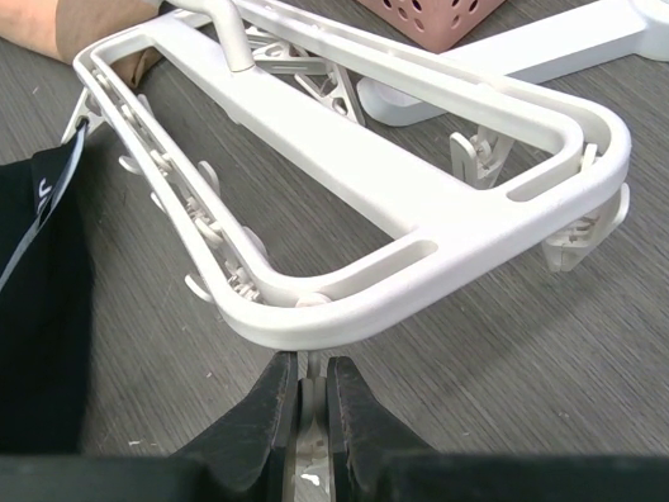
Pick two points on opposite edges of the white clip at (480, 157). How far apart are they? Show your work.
Physical span ≈ 2.3 cm
Opposite edges: (450, 144), (501, 167)
Span in pixels = sqrt((501 - 450)^2 + (167 - 144)^2) = 56 px
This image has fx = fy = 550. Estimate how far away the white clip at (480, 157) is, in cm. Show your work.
Distance = focal length * physical span / span in pixels = 550 * 2.3 / 56 = 22.6 cm
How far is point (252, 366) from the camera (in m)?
0.309
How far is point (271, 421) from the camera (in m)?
0.096
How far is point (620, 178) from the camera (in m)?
0.154
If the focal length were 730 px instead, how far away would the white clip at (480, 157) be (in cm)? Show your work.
Distance = focal length * physical span / span in pixels = 730 * 2.3 / 56 = 30.0 cm
